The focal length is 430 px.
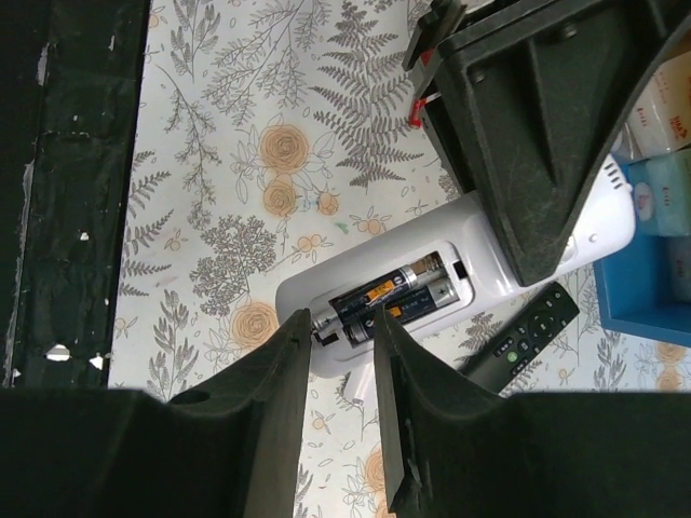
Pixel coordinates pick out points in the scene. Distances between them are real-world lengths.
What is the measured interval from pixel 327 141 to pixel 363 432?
249mm

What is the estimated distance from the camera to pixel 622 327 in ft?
1.26

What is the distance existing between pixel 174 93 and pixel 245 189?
91 millimetres

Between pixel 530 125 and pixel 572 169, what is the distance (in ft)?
0.07

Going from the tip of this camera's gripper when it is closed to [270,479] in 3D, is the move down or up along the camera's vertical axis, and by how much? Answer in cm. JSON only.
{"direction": "down", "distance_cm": 1.8}

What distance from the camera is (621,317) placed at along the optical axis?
1.287 feet

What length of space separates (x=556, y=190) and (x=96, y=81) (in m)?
0.34

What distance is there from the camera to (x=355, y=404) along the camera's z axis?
0.36 meters

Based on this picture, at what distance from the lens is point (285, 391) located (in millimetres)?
87

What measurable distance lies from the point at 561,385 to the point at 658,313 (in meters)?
0.11

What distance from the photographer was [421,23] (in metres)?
0.13

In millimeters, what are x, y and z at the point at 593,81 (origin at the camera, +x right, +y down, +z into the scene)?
(79, -58, 133)

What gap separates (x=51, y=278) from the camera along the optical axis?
0.32 metres

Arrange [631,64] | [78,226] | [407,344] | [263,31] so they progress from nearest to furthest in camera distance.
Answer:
[407,344] → [631,64] → [78,226] → [263,31]

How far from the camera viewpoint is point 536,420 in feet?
0.11

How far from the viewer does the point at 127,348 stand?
0.33 metres

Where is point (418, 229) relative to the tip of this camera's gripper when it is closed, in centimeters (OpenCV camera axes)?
(2.8, -3.2, 0.9)

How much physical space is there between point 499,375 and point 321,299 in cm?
27.2

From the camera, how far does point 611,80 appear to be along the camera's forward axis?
0.13 meters

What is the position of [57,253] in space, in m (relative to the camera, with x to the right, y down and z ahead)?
(-0.218, -0.008, 0.317)

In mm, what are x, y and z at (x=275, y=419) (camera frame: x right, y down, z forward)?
(-13, 28, 76)

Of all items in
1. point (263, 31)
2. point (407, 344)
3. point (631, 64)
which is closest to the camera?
point (407, 344)

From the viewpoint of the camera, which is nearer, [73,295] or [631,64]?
[631,64]

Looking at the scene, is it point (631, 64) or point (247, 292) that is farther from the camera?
point (247, 292)

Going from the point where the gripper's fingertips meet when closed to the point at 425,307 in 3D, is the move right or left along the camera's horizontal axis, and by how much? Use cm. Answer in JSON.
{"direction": "right", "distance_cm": 3.1}

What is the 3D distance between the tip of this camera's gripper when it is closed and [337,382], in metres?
0.23
